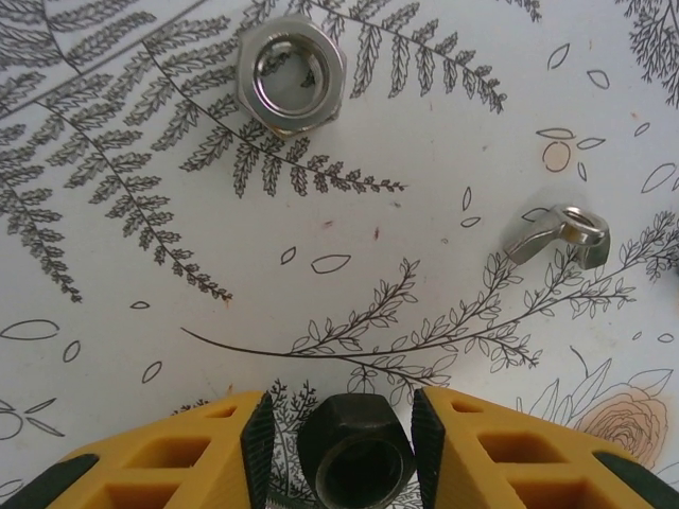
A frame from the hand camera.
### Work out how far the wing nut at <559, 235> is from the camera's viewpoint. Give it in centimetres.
9.3 cm

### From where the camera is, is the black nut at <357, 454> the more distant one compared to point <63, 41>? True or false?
True

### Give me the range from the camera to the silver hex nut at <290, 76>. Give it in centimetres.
7.9 cm

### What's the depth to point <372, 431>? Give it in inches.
3.5 in

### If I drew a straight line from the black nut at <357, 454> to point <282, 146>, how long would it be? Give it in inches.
2.8 in

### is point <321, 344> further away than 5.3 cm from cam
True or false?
True

